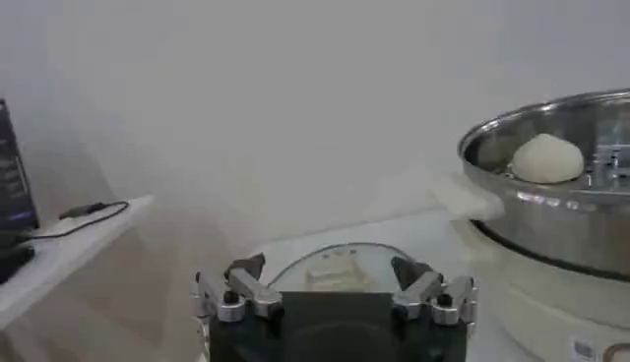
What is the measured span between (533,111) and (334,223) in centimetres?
44.9

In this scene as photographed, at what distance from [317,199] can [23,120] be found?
2.377 ft

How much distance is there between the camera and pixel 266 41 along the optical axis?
2.058 feet

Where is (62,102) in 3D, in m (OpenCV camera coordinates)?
(-0.573, -0.180, 0.737)

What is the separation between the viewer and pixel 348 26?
596 millimetres

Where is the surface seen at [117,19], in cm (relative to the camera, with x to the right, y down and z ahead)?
(-39.5, -32.8, 65.1)

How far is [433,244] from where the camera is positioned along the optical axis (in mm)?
594

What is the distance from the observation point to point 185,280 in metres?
0.892

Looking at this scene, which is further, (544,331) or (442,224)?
(442,224)

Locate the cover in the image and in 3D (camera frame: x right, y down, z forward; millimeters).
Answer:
(335, 268), at (37, 145, 545)

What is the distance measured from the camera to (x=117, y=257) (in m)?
0.895

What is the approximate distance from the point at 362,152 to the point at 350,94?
12.2cm

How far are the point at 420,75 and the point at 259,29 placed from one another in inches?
12.58

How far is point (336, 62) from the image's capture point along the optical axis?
2.044 ft

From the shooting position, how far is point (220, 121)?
70.2 cm

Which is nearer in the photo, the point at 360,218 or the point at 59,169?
the point at 360,218

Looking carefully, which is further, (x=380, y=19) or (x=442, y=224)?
(x=442, y=224)

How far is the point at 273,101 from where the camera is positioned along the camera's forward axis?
0.669 metres
